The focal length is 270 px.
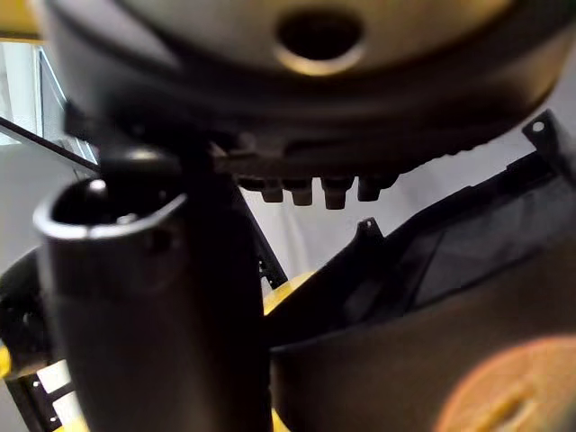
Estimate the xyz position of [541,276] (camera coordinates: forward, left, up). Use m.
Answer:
(0.103, -0.094, -0.021)

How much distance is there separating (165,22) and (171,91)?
1.0 centimetres

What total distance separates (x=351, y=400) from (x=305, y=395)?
20 mm

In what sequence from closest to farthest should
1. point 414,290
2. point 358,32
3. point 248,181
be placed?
1. point 358,32
2. point 248,181
3. point 414,290

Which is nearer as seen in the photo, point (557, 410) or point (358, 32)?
point (358, 32)

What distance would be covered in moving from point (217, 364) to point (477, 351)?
10.3 cm

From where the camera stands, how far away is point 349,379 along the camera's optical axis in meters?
0.115

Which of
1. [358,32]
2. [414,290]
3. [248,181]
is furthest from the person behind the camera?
[414,290]

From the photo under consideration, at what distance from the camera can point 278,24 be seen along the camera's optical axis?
4.3 cm

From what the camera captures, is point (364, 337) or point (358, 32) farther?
point (364, 337)

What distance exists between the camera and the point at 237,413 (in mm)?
69

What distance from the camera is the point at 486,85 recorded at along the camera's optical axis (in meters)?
0.051

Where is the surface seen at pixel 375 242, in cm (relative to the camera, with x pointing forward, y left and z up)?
(21.5, -6.5, -1.7)

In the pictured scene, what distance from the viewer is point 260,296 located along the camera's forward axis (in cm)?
7.3

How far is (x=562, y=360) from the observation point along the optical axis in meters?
0.103

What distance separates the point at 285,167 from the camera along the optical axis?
0.064m

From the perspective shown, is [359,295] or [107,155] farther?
[359,295]

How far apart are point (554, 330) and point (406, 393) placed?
62 millimetres

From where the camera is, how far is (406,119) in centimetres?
5.3

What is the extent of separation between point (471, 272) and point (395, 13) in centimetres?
12.0

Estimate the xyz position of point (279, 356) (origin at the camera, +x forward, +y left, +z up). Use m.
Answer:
(0.095, 0.005, -0.047)

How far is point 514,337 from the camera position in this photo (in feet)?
0.346

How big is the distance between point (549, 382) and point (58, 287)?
16.4 cm
